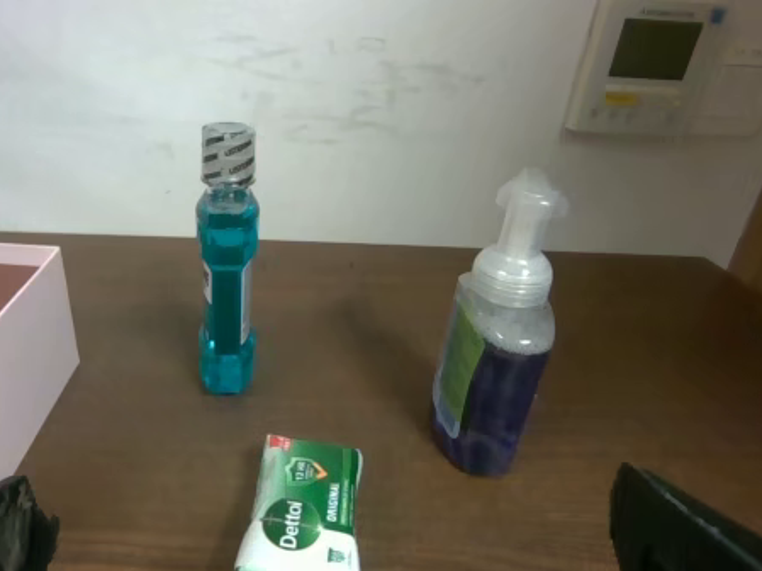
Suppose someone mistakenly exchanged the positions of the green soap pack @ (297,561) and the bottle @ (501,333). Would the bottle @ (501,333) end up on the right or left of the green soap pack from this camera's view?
Left

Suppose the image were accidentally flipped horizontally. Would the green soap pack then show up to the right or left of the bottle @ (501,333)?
Right

